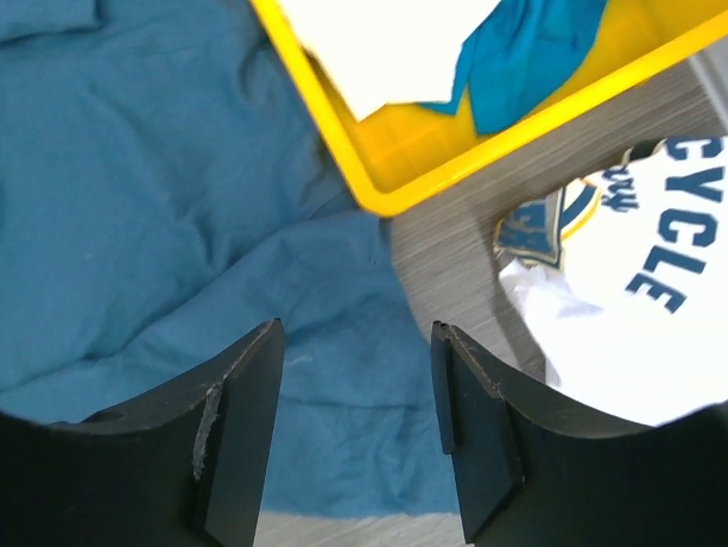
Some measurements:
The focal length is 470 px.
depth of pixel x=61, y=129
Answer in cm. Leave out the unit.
32.2
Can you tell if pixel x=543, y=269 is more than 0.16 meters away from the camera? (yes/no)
yes
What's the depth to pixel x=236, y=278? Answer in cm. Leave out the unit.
31.5
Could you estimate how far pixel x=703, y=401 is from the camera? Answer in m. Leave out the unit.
0.230
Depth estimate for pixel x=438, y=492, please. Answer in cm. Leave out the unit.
30.6
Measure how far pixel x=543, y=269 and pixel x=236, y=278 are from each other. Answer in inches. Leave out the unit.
7.7
